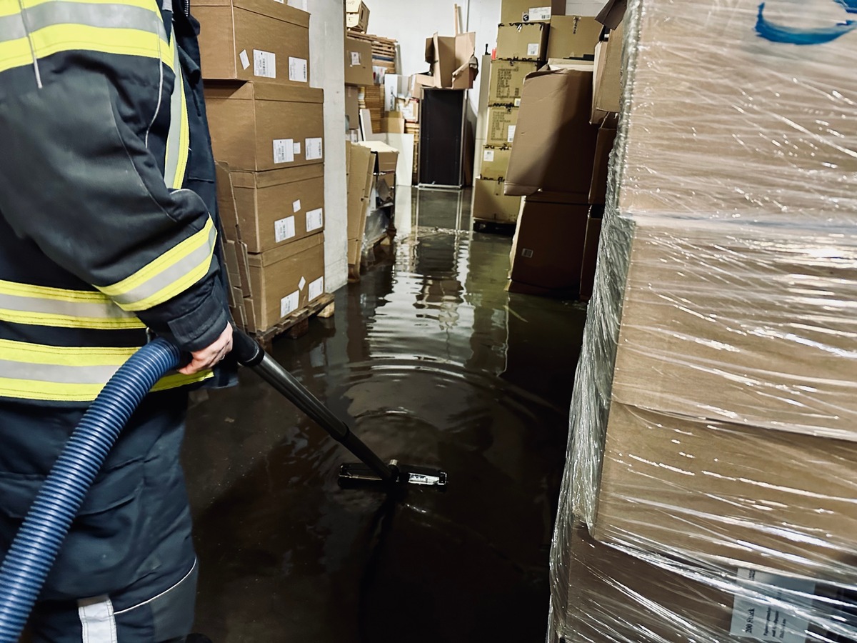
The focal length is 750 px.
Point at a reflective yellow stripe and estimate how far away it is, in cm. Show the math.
Location: (166, 273)
Edges: (118, 303), (216, 240)
Size in pixels = sqrt((216 - 118)**2 + (303 - 240)**2) = 117 px
Real size ~ 20.3 cm
Depth = focal length * real size / size in pixels = 750 * 20.3 / 117 = 130.1 cm
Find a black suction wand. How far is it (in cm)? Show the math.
Location: (331, 424)
Edges: (232, 337), (441, 488)
Size in pixels = sqrt((441 - 232)**2 + (488 - 337)**2) = 258 px
Real size ~ 70.3 cm
Depth = focal length * real size / size in pixels = 750 * 70.3 / 258 = 204.4 cm
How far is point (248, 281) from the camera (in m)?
3.013
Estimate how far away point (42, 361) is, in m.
1.319
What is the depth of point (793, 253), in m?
1.182
